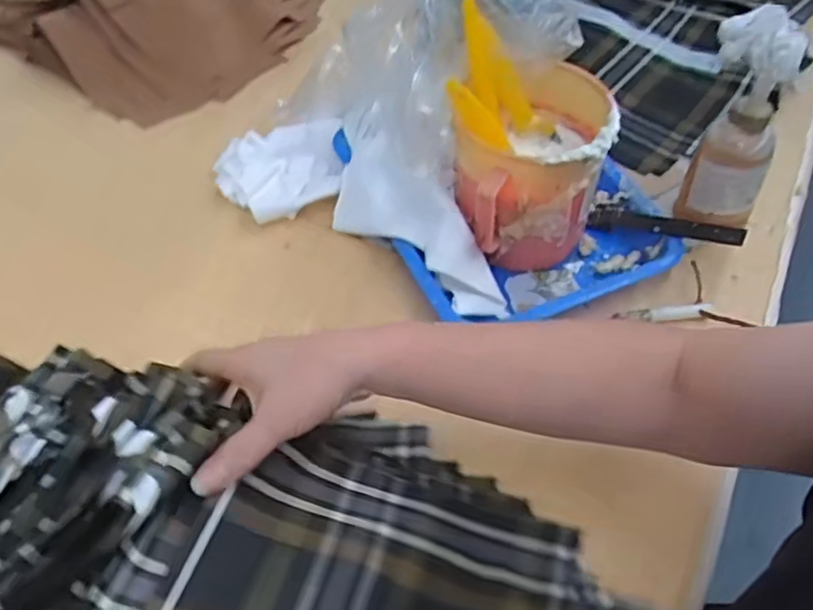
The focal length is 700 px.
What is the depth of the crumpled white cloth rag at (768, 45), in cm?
49.3
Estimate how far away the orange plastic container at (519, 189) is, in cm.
56.1
